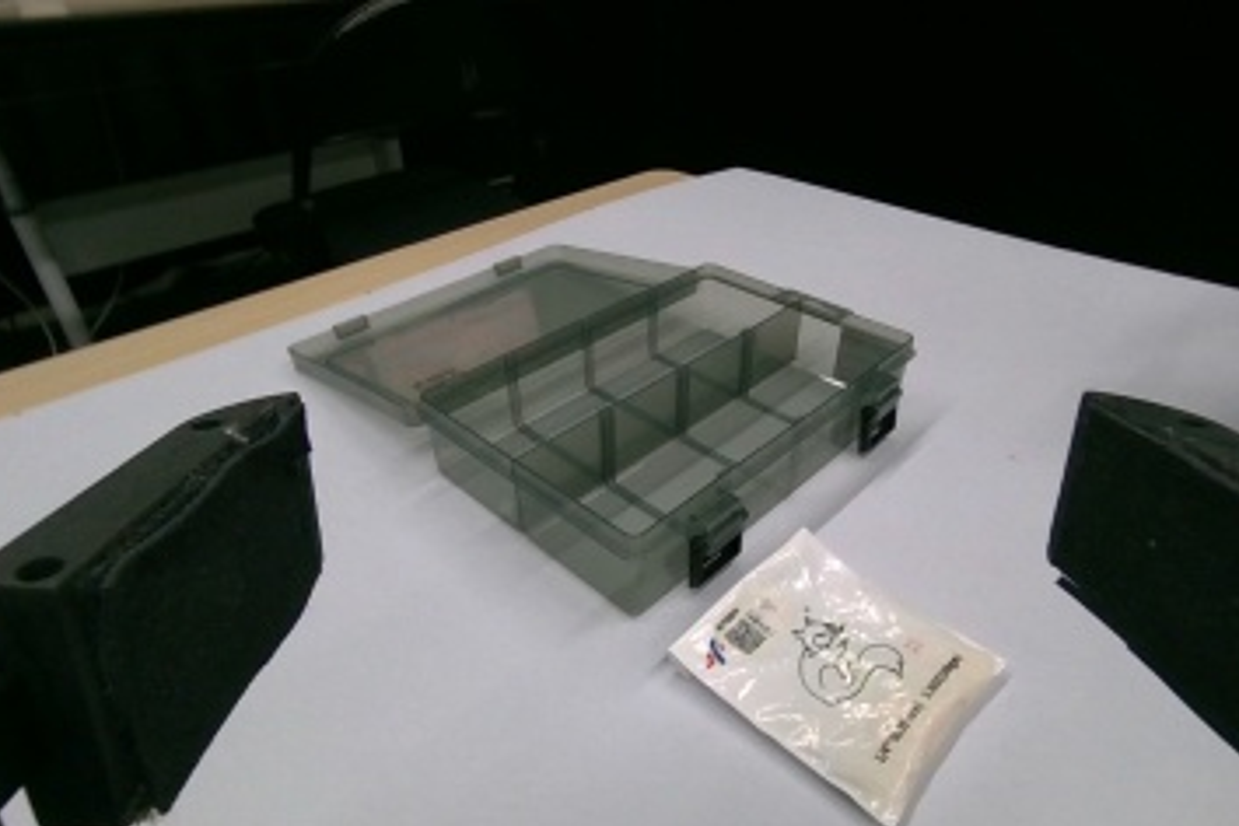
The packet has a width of 8.4 centimeters.
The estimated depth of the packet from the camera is 24.9 centimeters.
